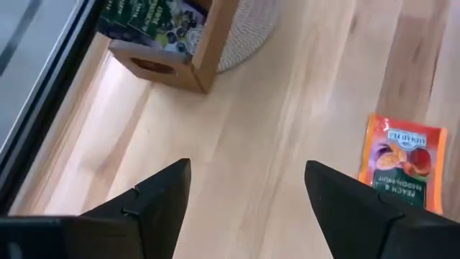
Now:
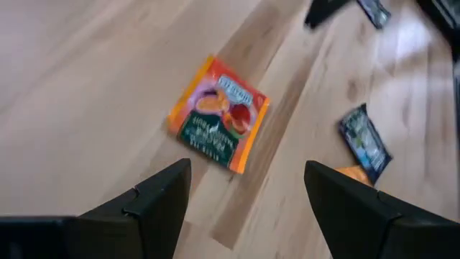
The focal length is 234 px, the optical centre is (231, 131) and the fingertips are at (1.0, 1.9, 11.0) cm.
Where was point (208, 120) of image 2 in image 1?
[391, 175]
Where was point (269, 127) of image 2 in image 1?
[454, 155]
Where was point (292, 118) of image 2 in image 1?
out of view
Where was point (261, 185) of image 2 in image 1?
out of view
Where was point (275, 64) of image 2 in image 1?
[439, 83]
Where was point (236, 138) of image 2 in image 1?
[423, 181]
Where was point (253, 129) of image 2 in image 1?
[437, 164]
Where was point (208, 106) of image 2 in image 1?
[387, 163]
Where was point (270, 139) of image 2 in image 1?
out of view
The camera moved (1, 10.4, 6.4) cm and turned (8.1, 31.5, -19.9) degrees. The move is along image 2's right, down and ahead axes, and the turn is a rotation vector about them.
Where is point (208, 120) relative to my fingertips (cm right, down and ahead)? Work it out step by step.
Match in image 1: (391, 175)
Lens distortion: small
With the camera's turn undone = (391, 175) rotated by (-8.1, -31.5, 19.9) degrees = (222, 226)
Shift in y = 226 − 120 = 106 px
Pixels from centre = 226 − 131 = 95 px
Depth = (focal length × move down − pixels from centre × move ahead) ÷ shift = (234 × 10.4 − 95 × 6.4) ÷ 106 = (2433.6 − 608) ÷ 106 = 1825.6 ÷ 106 = 17.2 cm
Right of the camera = (x − centre x) × depth ÷ focal length = (208 − 231) × 17.2 ÷ 234 = -1.7 cm
Down from the camera = (y − centre y) × depth ÷ focal length = (120 − 131) × 17.2 ÷ 234 = -0.8 cm
From the fingertips = (right, down, depth) − fingertips = (-1.7, -0.8, 17.2) − (1.0, 1.9, 11.0) = (-2.7, -2.7, 6.2) cm
Between the fingers? no
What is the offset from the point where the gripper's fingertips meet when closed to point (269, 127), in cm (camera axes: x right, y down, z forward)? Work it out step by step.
Match in image 1: (454, 155)
Lens distortion: small
With the camera's turn undone = (454, 155) rotated by (-8.1, -31.5, 19.9) degrees = (267, 218)
Shift in y = 218 − 127 = 91 px
Pixels from centre = 218 − 131 = 87 px
Depth = (focal length × move down − pixels from centre × move ahead) ÷ shift = (234 × 10.4 − 87 × 6.4) ÷ 91 = (2433.6 − 556.8) ÷ 91 = 1876.8 ÷ 91 = 20.6 cm
Right of the camera = (x − centre x) × depth ÷ focal length = (269 − 231) × 20.6 ÷ 234 = 3.3 cm
Down from the camera = (y − centre y) × depth ÷ focal length = (127 − 131) × 20.6 ÷ 234 = -0.4 cm
From the fingertips = (right, down, depth) − fingertips = (3.3, -0.4, 20.6) − (1.0, 1.9, 11.0) = (2.3, -2.3, 9.6) cm
Between the fingers? no
